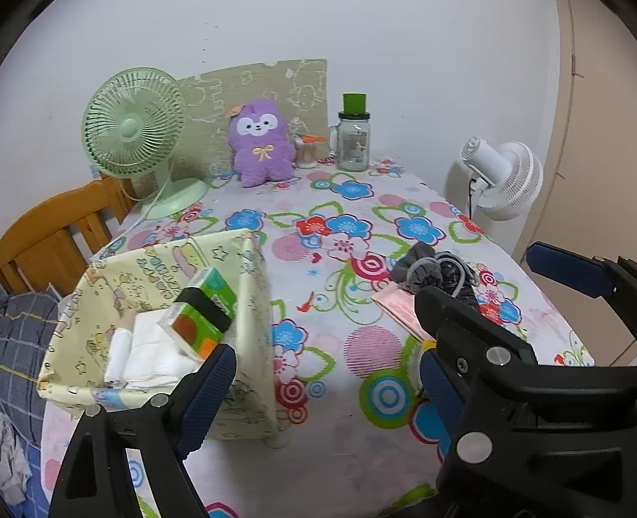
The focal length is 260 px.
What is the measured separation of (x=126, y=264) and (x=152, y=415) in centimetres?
21.6

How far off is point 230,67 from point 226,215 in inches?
15.36

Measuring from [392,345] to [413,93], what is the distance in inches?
28.25

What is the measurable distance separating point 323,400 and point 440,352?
15.7cm

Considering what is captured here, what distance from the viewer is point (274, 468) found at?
0.151m

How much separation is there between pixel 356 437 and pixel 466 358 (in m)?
0.158

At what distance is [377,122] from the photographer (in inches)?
26.05

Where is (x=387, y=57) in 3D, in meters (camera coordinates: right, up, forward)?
(0.182, 0.557, 0.538)

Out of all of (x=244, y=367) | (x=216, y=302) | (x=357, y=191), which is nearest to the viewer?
(x=244, y=367)

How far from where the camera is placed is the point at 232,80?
0.503 meters

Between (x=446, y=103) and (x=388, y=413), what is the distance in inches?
33.67

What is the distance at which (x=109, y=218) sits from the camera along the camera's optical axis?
58.7cm

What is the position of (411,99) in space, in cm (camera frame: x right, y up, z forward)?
(26.7, 47.5, 63.1)

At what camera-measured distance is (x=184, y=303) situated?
192 mm

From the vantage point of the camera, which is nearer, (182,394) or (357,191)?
(182,394)

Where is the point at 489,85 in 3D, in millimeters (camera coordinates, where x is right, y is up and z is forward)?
(585, 625, 612)

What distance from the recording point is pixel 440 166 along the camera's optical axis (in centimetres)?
79.1

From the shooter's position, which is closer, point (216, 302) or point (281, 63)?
point (216, 302)

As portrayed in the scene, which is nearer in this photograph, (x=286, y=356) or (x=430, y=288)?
(x=430, y=288)

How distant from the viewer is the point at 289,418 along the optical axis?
18.6 centimetres

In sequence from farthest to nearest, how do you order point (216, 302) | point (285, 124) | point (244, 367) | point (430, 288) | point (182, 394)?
point (285, 124)
point (216, 302)
point (244, 367)
point (430, 288)
point (182, 394)

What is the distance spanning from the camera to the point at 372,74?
56.9 centimetres

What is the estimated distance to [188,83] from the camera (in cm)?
47.3
